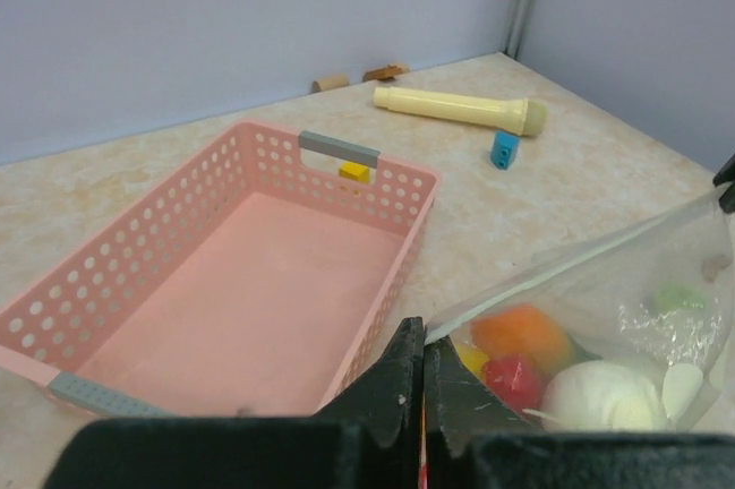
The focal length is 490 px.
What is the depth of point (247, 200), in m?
0.509
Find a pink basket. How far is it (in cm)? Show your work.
Pixel: (207, 314)
Edges: (93, 410), (407, 163)
Span in the image = sqrt((407 - 93)^2 + (410 - 163)^2) = 400 px
Actual span ≈ 30.2 cm
Distance = focal length * actual span / span in the image = 490 * 30.2 / 400 = 37.0 cm
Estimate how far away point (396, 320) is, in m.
0.428
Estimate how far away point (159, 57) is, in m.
0.566
